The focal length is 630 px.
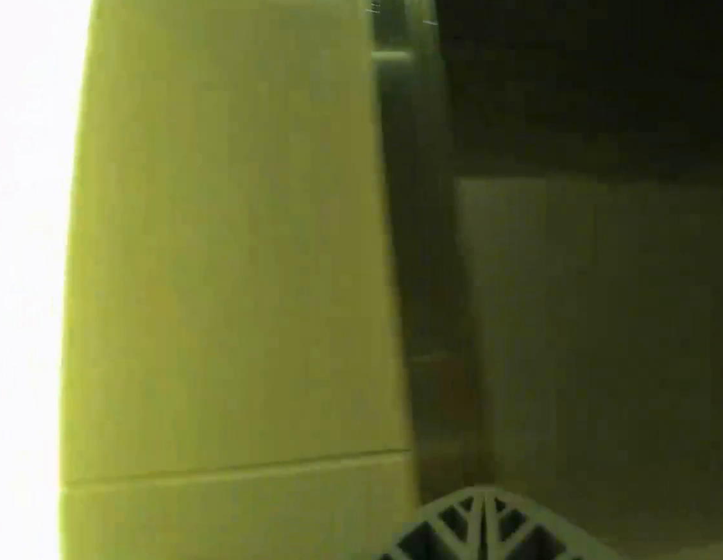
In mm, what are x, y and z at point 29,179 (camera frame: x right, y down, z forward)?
(-131, -40, 253)

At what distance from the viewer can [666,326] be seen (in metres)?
0.376

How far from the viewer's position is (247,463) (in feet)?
0.742

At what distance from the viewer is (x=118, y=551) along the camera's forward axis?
8.32 inches

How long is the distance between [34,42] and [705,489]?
1.398 ft

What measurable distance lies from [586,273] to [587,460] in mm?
118

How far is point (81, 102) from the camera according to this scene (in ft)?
0.878

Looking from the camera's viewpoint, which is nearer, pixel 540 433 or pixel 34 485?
pixel 34 485

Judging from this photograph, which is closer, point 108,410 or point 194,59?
point 108,410

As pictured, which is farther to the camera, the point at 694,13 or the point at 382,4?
the point at 694,13

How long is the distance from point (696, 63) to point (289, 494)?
415mm

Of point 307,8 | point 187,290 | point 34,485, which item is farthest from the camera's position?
point 307,8

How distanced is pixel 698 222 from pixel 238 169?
317 mm

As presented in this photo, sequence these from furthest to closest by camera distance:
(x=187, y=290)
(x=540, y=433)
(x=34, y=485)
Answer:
(x=540, y=433) > (x=187, y=290) > (x=34, y=485)

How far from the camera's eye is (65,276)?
0.795 feet

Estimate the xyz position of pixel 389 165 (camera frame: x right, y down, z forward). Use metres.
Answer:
(0.011, -0.050, 0.271)

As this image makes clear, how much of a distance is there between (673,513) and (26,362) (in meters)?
0.342

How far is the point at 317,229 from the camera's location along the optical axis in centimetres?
26.1

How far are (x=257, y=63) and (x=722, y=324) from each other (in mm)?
328

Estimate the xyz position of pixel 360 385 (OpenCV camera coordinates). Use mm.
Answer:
(-2, 40, 241)

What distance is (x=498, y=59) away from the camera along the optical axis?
1.365 feet

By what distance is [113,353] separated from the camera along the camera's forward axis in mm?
235

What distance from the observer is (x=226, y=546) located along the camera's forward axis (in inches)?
8.50
